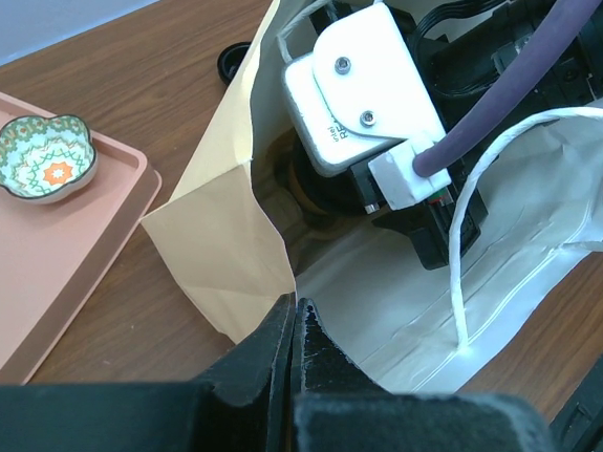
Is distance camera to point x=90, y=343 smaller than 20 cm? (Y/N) N.
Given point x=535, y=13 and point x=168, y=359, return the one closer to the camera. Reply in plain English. Point x=535, y=13 is in front.
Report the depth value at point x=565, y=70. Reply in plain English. Point x=565, y=70 sits about 16.2 cm away.
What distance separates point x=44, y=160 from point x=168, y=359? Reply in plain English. approx 24.4 cm
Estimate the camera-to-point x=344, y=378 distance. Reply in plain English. 7.7 cm or so.
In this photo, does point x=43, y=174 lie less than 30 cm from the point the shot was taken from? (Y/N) N.
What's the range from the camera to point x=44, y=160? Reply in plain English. I'd say 42.9 cm.
